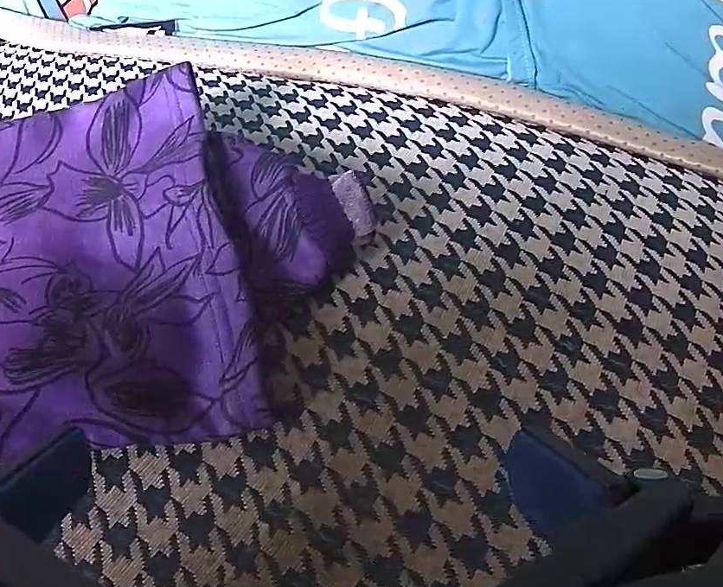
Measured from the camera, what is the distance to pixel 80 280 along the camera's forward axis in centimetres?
29.7

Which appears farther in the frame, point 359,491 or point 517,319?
point 517,319

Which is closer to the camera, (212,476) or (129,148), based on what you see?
(212,476)

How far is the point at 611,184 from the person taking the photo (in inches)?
14.33

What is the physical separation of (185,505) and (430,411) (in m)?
0.112

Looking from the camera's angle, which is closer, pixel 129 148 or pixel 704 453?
pixel 704 453

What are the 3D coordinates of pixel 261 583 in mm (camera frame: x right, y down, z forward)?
(-36, 110, 224)

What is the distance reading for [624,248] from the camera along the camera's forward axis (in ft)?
1.077

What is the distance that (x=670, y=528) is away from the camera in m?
0.076

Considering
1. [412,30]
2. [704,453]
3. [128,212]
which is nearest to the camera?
[704,453]

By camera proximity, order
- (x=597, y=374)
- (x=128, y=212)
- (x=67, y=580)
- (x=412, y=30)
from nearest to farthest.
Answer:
1. (x=67, y=580)
2. (x=597, y=374)
3. (x=128, y=212)
4. (x=412, y=30)

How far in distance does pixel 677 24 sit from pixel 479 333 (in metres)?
0.253

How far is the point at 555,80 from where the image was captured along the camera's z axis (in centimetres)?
42.0

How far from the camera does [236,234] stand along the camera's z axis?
309mm

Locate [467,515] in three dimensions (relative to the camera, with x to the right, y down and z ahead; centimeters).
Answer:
(4.3, 8.7, 24.2)

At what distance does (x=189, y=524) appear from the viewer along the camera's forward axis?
244 millimetres

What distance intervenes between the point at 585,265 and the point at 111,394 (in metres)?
0.240

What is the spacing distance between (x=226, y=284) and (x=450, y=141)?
191mm

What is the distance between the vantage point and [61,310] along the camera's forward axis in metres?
0.278

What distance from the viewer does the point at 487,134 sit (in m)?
0.409

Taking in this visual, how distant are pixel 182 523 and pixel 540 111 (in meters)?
0.335

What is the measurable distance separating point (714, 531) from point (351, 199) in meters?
0.248

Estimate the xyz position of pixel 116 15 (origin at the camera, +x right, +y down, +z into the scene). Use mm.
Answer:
(-246, -286, 579)
